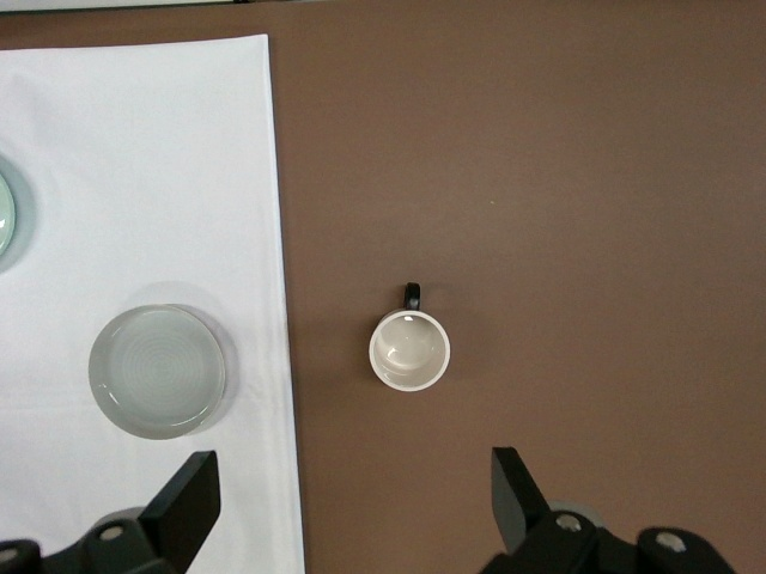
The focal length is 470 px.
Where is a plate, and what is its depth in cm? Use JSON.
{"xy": [156, 370], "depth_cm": 63.2}
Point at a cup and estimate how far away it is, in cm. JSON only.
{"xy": [408, 343], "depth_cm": 62.6}
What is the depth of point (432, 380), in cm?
56.0
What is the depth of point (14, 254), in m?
0.629
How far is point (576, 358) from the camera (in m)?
0.626
